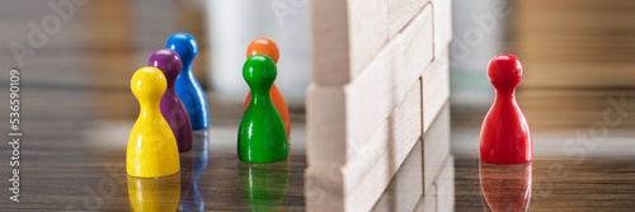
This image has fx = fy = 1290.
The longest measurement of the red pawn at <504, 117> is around 1.0 inches.
